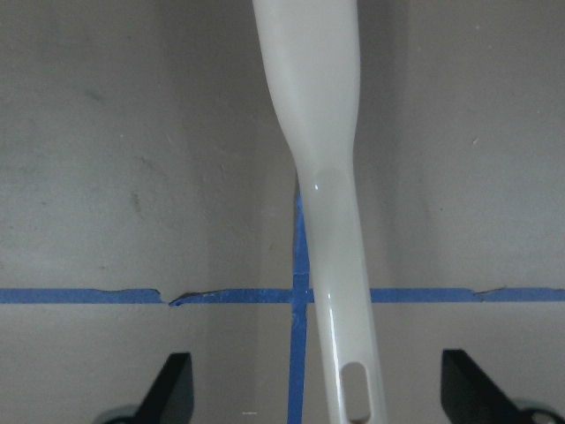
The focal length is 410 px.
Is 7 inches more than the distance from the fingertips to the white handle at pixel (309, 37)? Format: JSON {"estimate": true}
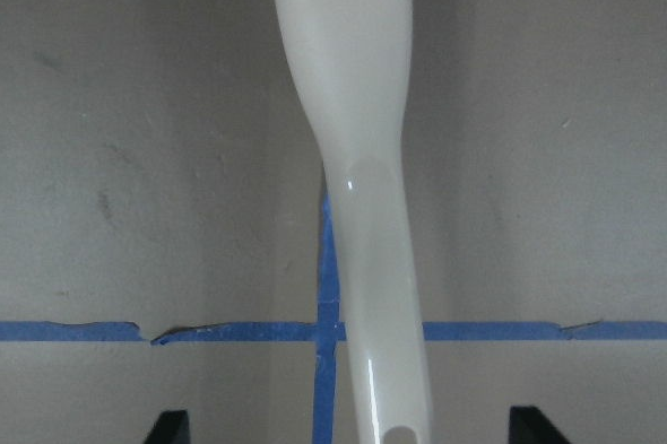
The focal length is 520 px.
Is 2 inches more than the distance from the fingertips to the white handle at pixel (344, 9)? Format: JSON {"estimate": false}
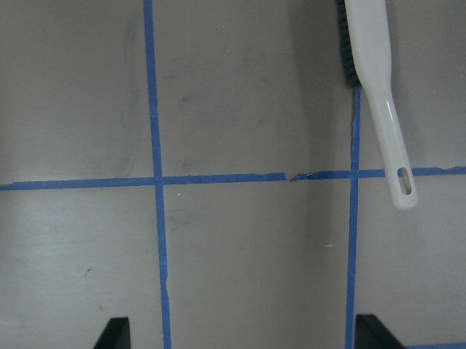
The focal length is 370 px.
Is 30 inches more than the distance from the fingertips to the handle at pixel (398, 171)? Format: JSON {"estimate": true}
